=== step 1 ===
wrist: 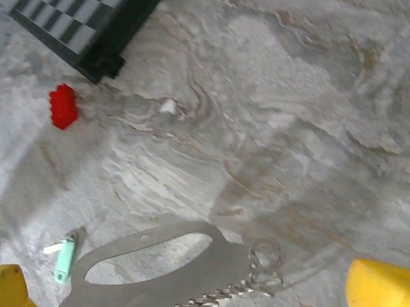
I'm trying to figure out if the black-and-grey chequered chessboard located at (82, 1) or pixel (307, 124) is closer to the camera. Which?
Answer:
pixel (307, 124)
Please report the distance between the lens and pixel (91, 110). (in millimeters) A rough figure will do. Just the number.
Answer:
435
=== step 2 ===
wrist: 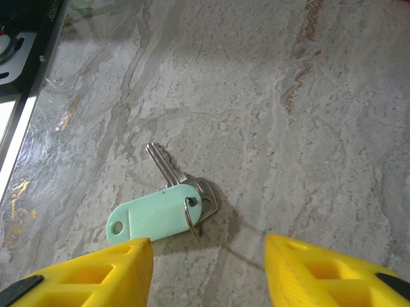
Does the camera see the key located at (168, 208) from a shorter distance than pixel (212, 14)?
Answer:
yes
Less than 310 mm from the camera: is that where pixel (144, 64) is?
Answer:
yes
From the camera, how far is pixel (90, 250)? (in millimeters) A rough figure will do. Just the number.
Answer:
118
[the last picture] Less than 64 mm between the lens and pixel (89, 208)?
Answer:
no
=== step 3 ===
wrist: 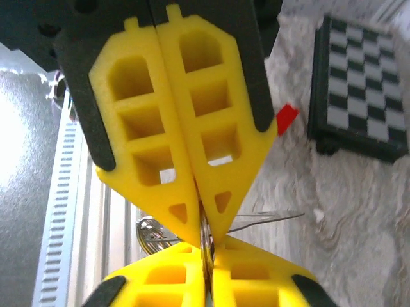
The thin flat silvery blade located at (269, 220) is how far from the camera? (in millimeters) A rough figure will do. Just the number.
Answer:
396
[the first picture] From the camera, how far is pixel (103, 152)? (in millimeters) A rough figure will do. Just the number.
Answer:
389
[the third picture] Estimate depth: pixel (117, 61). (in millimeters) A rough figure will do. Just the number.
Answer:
64
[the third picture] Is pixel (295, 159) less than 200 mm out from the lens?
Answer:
no
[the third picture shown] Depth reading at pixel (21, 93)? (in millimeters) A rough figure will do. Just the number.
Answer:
440
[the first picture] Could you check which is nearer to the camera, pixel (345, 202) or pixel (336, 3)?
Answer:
pixel (345, 202)
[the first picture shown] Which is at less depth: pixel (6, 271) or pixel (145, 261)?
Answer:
pixel (6, 271)
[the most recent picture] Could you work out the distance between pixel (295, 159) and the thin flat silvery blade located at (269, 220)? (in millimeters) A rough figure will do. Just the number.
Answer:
132
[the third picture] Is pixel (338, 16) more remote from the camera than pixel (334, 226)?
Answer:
yes
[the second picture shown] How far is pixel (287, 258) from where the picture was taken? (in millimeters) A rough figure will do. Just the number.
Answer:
72
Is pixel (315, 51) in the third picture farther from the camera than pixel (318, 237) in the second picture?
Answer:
yes
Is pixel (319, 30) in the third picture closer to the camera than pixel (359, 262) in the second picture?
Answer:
no
